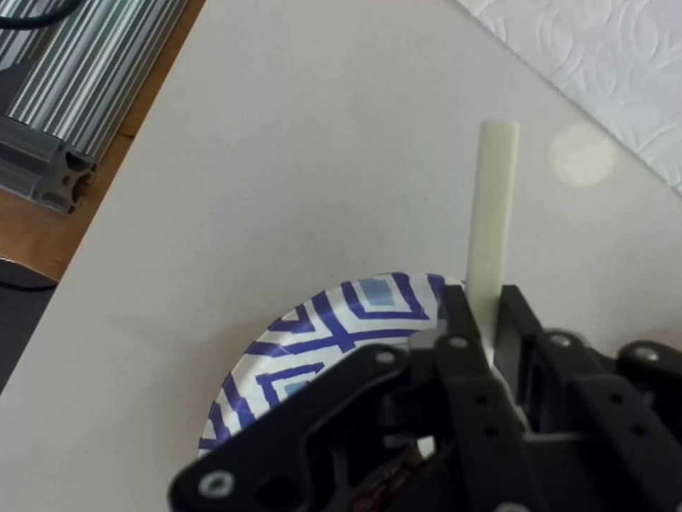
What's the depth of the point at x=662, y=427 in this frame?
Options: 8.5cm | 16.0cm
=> 8.5cm
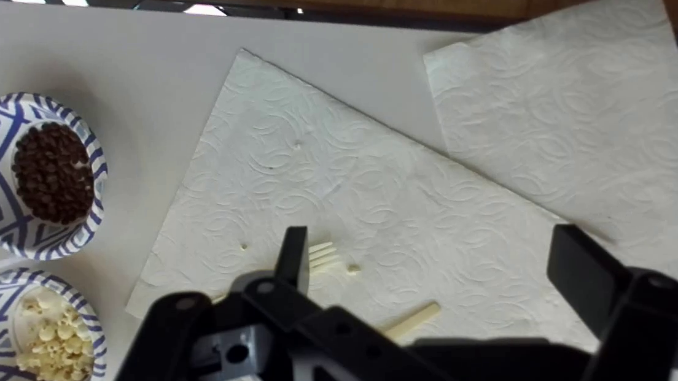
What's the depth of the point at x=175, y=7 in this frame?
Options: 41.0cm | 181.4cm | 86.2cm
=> 41.0cm
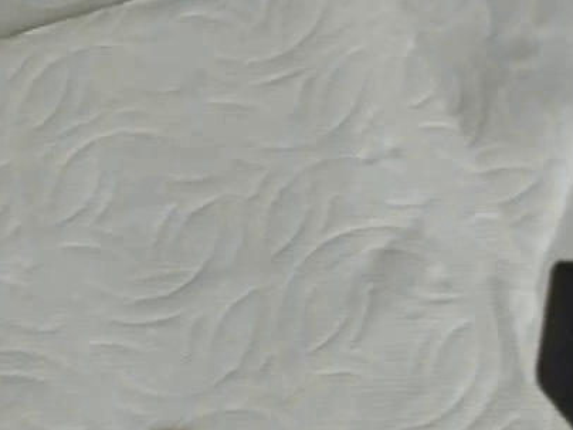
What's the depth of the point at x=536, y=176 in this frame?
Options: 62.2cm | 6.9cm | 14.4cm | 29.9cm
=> 29.9cm
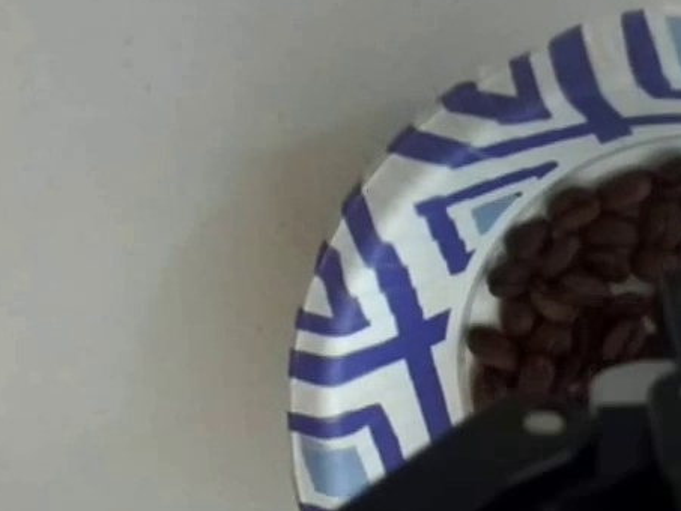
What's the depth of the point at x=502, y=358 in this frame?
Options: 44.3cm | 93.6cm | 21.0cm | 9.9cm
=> 21.0cm
